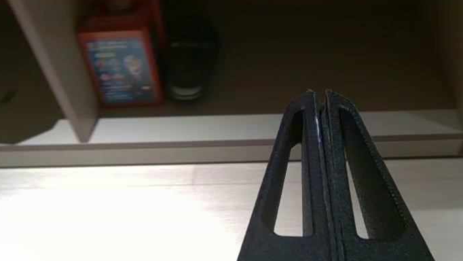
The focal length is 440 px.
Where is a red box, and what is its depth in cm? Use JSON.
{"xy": [120, 35], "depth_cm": 85.8}
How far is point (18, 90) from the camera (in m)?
1.019
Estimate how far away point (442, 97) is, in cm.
97.9
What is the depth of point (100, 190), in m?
0.911
